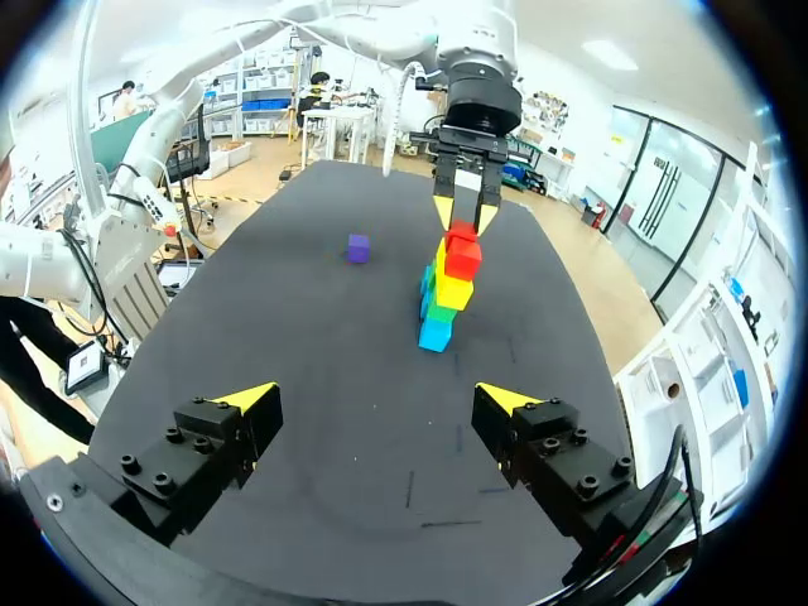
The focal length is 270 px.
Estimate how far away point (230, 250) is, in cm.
37.2
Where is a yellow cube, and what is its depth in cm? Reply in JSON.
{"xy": [452, 293], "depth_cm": 26.4}
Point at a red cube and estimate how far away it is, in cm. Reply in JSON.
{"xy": [463, 255], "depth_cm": 24.9}
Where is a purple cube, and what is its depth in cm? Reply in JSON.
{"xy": [357, 243], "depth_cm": 38.4}
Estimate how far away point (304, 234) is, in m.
0.433
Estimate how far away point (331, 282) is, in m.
0.360
